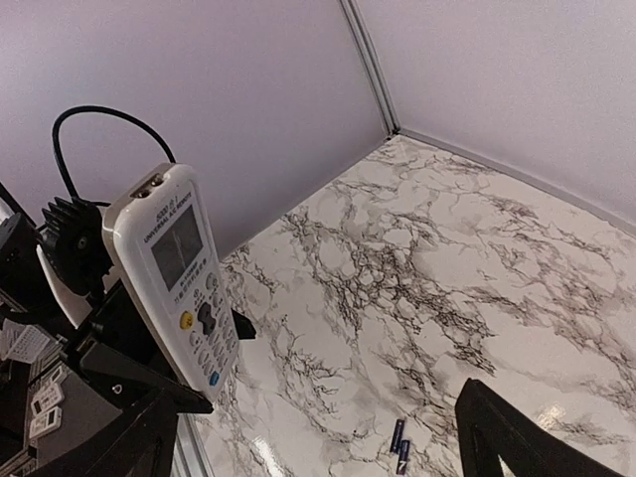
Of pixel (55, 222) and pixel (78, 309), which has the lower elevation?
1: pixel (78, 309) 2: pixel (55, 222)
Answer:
1
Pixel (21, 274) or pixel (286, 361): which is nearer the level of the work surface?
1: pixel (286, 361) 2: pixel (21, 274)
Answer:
1
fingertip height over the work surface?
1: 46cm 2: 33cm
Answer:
2
